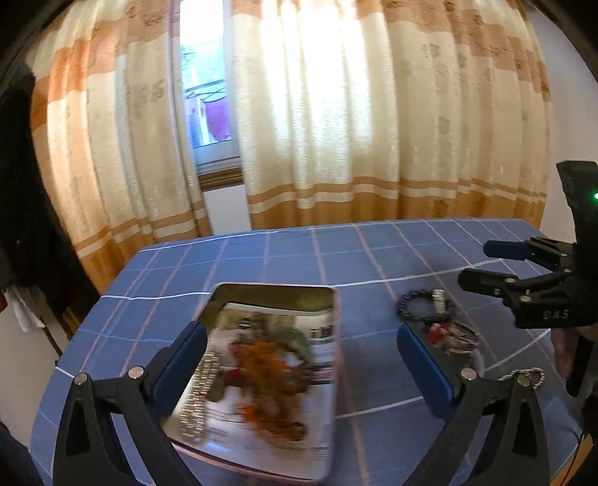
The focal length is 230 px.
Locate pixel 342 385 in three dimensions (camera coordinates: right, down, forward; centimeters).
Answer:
(4.0, 12.2, 19.3)

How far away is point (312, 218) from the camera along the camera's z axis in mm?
780

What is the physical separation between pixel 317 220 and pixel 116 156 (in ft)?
2.695

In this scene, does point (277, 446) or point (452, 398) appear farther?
point (277, 446)

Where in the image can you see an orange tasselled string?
(269, 374)

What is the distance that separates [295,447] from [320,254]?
1.002 ft

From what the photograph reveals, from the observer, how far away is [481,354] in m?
0.173

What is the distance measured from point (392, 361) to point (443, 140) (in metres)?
0.866

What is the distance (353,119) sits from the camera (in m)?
0.664

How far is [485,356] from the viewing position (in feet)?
0.593

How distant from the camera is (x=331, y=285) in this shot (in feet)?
1.066

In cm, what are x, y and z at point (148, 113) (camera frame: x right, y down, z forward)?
(-48.3, -45.7, 50.1)

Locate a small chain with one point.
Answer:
(541, 376)

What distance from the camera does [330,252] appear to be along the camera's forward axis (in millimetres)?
401

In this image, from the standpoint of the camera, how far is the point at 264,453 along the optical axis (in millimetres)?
136

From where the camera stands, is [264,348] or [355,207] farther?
[355,207]

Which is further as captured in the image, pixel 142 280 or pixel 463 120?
pixel 463 120

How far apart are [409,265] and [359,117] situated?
1.960 feet

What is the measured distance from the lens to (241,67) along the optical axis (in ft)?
1.682
